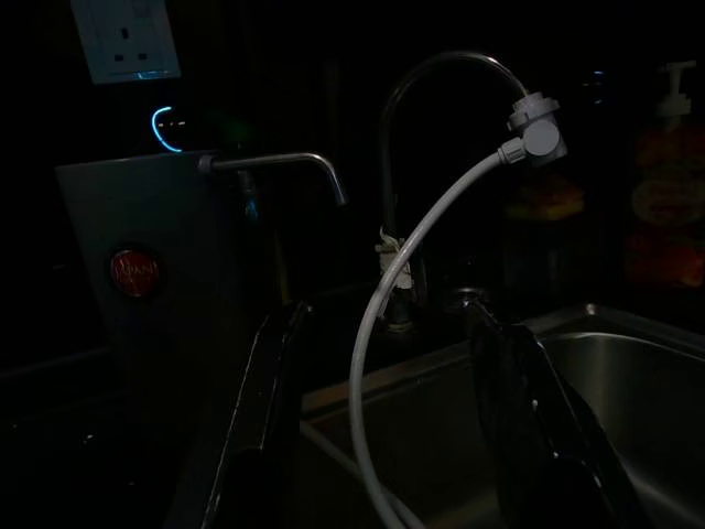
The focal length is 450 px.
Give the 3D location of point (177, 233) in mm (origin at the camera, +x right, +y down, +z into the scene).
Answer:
(-132, -23, 329)

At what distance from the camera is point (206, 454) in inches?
2.51

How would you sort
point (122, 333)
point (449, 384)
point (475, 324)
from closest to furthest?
point (475, 324), point (122, 333), point (449, 384)

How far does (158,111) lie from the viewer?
44.4 cm

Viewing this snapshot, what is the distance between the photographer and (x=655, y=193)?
1.818 feet

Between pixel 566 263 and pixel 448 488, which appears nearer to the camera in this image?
pixel 448 488

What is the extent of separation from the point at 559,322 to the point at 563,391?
553 millimetres

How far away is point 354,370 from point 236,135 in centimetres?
24.6

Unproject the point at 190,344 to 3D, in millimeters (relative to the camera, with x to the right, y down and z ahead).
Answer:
(-133, 63, 354)

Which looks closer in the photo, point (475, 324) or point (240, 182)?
point (475, 324)

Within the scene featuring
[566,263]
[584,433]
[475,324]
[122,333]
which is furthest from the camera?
[566,263]

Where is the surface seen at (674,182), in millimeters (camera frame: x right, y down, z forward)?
(383, -100, 542)

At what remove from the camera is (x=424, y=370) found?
49.2 cm

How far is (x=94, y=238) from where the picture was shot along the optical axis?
321mm

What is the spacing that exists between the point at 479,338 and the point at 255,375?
4.9 centimetres

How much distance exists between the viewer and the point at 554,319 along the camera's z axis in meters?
0.577

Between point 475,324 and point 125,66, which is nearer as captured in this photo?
point 475,324

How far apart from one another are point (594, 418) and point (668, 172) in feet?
1.959

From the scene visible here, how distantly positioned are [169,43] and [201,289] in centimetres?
25.7

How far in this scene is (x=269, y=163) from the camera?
0.318 m

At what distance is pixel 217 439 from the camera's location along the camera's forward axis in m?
0.065

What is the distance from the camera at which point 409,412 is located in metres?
0.477

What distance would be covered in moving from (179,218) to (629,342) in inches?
20.06
